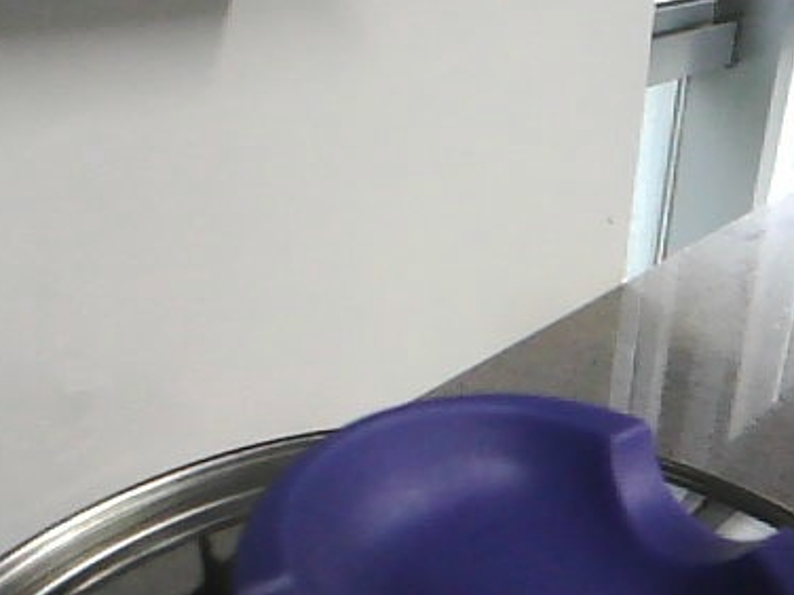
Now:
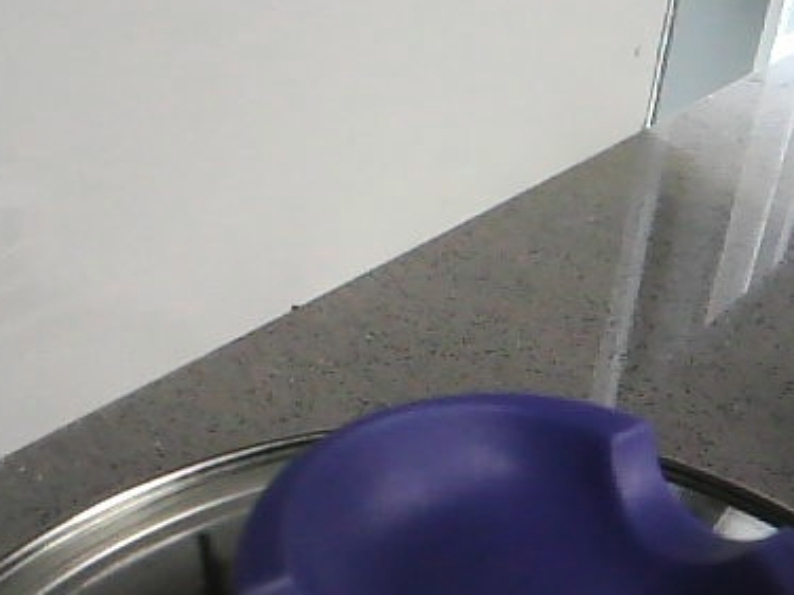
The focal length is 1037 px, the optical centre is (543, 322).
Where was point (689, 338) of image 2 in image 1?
hidden
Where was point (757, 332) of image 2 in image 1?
[710, 461]
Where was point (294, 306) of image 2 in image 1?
hidden
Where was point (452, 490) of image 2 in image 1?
moved
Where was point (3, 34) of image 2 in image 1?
[81, 264]
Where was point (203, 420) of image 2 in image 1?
hidden
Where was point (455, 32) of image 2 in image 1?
[441, 223]
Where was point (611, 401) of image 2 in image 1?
hidden
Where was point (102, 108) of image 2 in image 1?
[154, 310]
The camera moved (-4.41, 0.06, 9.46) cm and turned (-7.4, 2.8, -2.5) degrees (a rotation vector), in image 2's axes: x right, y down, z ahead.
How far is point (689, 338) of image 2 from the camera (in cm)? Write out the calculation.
In image 1: hidden, so can't triangulate
Depth ≈ 52.8 cm
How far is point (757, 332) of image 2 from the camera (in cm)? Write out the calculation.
In image 1: (710, 461)
Lens distortion: small
Corrected for the turn = (710, 461) rotated by (7.4, -2.8, 2.5) degrees = (654, 332)
Shift in x = 654 − 757 = -103 px
Pixels from centre = 654 − 543 = 111 px
Depth = (focal length × move right − pixels from centre × move ahead) ÷ shift = (1037 × (-4.41) − 111 × 9.46) ÷ (-103) = (-4573.17 − 1050.06) ÷ (-103) = -5623.23 ÷ (-103) = 54.6 cm
